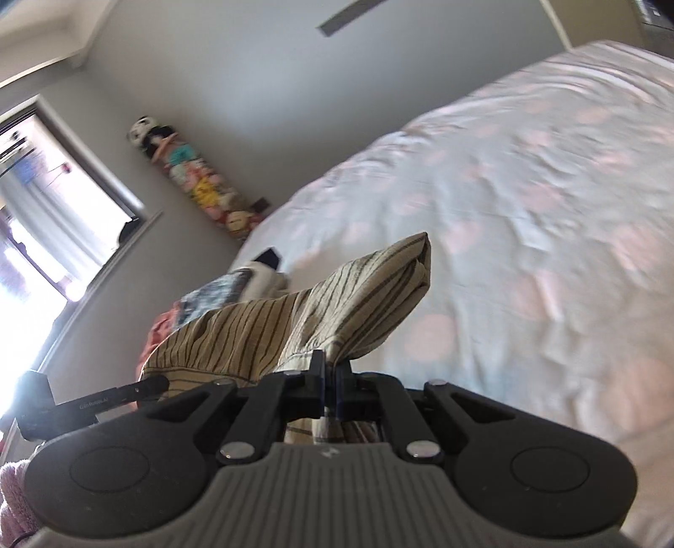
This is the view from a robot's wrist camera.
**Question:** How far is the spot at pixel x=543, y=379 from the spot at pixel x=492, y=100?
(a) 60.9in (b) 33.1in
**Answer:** (b)

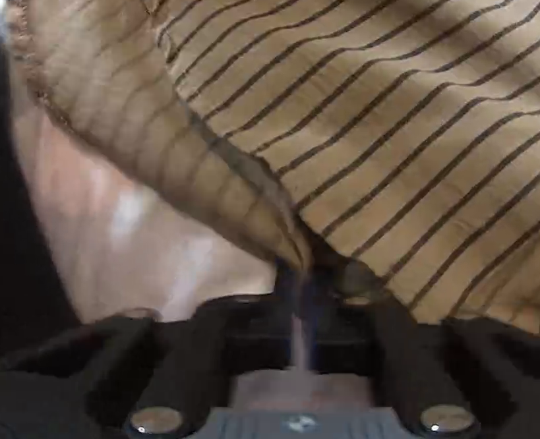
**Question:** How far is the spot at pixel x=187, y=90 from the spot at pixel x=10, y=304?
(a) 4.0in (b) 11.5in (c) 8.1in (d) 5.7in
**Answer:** (a)

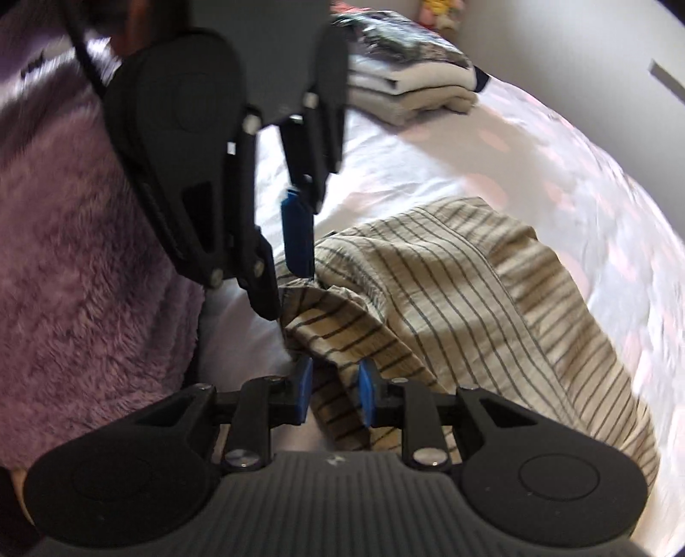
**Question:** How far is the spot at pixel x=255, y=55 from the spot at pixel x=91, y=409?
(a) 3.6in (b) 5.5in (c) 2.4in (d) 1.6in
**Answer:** (b)

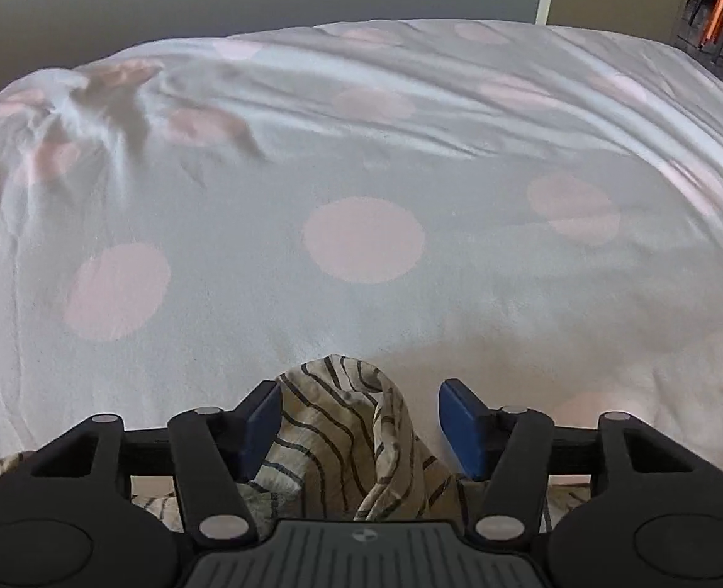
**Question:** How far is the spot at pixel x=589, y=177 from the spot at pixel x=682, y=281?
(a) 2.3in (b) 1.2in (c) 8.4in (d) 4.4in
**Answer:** (d)

